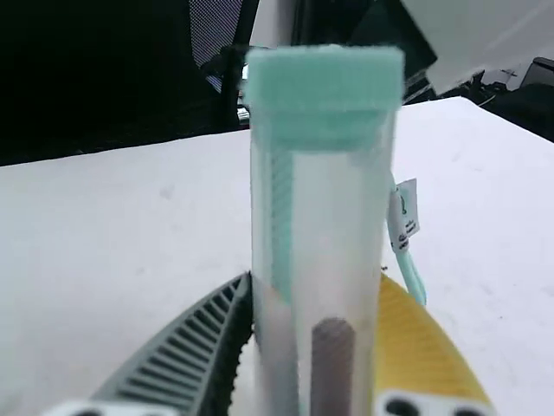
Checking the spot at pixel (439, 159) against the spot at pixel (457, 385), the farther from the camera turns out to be the spot at pixel (439, 159).
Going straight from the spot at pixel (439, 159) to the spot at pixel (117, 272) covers 391 millimeters.
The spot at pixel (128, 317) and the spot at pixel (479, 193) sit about 376 millimeters from each other.
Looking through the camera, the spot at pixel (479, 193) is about 434 millimeters away.
